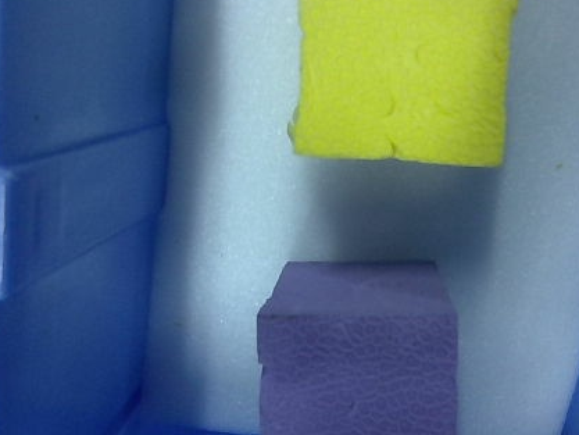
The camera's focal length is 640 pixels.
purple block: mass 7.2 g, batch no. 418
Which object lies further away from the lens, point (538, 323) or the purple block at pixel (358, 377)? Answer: Point (538, 323) sits farther back.
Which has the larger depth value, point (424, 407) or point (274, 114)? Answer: Point (274, 114) is deeper.
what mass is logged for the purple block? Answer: The purple block's mass is logged as 7.2 g.
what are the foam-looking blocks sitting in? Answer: a blue bin with a pale liner
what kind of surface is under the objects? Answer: They're on a pale, foam-like sheet lining the bottom of a blue plastic container.
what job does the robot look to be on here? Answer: probably picking blocks from a bin
